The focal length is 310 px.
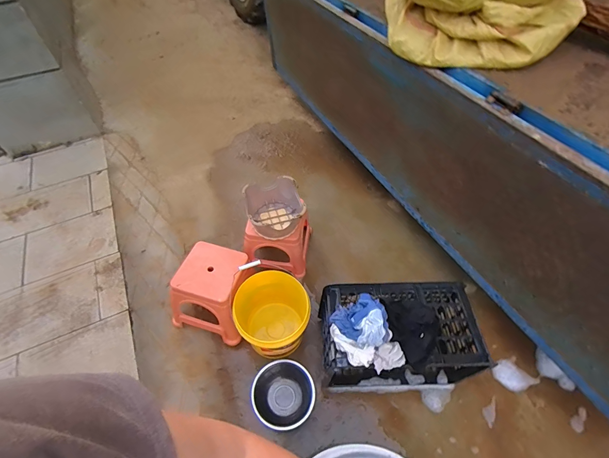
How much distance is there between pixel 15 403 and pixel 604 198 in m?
1.02

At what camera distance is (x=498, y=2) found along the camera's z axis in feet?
2.92

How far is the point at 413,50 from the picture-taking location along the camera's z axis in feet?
3.38

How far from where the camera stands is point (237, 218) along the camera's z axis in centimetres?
170.4

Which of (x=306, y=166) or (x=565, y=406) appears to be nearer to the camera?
(x=565, y=406)

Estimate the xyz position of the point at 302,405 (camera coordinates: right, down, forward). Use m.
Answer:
(-0.011, 0.635, 1.137)

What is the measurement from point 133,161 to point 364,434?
193.4cm

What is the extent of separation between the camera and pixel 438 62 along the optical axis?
1.00 metres

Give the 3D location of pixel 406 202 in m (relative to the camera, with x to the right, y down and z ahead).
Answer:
(0.464, -0.122, 1.452)

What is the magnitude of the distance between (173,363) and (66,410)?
1.21 m

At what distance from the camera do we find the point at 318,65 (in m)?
1.83

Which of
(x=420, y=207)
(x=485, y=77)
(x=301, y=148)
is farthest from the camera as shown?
(x=301, y=148)

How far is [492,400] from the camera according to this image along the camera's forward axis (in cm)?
119.1

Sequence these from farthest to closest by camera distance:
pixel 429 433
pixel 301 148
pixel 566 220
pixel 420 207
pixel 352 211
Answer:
pixel 301 148 > pixel 352 211 > pixel 420 207 > pixel 429 433 > pixel 566 220

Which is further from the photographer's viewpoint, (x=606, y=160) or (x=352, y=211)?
(x=352, y=211)

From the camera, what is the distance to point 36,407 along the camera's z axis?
0.15m

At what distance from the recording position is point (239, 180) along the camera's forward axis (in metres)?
1.87

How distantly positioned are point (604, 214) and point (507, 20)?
0.59 m

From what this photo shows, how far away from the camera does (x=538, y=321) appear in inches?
41.55

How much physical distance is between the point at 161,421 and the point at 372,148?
60.20 inches

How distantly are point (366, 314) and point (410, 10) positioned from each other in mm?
973

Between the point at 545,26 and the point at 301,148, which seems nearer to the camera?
the point at 545,26

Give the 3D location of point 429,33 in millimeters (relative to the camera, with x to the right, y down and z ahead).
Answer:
(391, -616, 1004)
